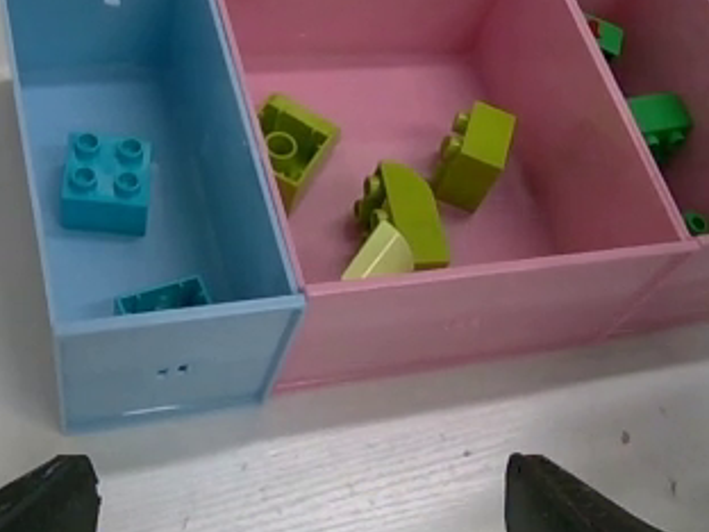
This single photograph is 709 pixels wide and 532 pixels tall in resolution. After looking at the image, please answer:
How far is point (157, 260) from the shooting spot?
1.126 feet

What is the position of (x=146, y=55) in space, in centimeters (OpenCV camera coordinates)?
(-8.7, -8.7, 38.1)

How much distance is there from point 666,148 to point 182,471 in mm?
269

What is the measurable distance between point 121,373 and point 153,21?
6.36 inches

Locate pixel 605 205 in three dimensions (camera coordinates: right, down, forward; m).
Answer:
(0.101, -0.023, 0.366)

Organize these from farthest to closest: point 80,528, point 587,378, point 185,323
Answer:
1. point 587,378
2. point 185,323
3. point 80,528

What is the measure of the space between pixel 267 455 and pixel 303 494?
19mm

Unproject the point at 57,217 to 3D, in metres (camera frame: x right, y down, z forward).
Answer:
(-0.113, -0.018, 0.341)

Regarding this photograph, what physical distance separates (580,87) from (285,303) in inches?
6.96

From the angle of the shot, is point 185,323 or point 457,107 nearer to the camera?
point 185,323

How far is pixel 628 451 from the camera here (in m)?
0.355

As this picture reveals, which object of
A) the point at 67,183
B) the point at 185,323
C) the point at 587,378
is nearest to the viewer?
the point at 185,323

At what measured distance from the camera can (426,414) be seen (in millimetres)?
340

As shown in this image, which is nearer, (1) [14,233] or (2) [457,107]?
(1) [14,233]

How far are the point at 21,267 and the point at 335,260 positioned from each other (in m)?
0.121

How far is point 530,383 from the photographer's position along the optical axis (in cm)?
36.1

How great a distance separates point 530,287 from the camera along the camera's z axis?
0.311m

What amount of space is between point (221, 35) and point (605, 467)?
21.8cm

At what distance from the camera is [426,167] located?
15.97 inches

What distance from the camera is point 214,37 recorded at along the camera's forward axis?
1.065ft

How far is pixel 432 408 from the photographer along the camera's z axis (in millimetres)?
343

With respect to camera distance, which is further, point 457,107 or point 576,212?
point 457,107

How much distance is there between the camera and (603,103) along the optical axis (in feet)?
1.189
